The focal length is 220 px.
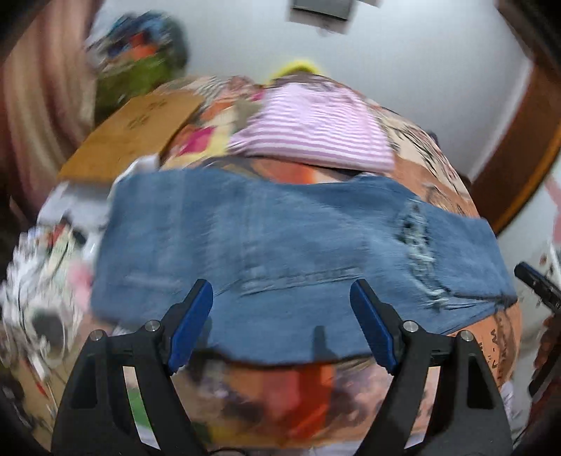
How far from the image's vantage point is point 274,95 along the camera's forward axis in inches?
15.02

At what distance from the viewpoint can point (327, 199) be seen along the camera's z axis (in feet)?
0.843

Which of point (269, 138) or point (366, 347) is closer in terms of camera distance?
point (366, 347)

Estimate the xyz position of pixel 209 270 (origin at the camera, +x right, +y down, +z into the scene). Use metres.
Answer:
(-0.058, 0.037, 0.168)

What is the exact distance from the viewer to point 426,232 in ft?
0.699

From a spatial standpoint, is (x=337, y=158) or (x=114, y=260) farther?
(x=337, y=158)

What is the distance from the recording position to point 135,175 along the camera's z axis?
0.194 metres

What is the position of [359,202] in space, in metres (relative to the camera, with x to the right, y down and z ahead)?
(0.096, -0.029, 0.251)

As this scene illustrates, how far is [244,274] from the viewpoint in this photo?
170 mm

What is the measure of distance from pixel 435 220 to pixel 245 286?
24.0cm

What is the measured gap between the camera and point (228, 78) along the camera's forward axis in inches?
34.04

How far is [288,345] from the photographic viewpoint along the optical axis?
14.6cm

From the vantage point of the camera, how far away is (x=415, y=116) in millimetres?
1416

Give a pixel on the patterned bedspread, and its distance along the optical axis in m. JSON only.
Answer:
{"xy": [298, 393], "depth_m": 0.133}

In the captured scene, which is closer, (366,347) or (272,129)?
(366,347)

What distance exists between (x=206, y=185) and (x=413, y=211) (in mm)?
241

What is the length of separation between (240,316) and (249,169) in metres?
0.220

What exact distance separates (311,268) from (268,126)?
26.8 cm
